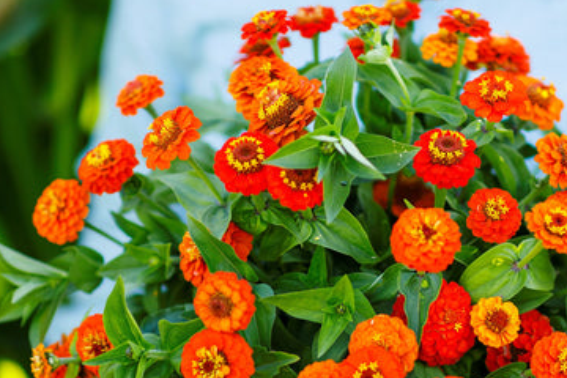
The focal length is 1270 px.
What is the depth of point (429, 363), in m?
0.687
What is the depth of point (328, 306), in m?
0.679
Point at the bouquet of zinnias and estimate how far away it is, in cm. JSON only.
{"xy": [378, 287], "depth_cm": 69.7}
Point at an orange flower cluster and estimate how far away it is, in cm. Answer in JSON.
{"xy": [566, 222], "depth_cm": 64.5}
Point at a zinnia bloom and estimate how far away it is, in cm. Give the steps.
Location: (444, 325)
Opposite edges: (440, 364), (449, 282)
Span in the image = sqrt((449 - 440)^2 + (364 - 282)^2) = 82 px
True span ≈ 4.3 cm
Distance from the camera = focal length * true span / span in the image = 1270 * 4.3 / 82 = 66.6 cm
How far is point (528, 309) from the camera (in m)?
0.697
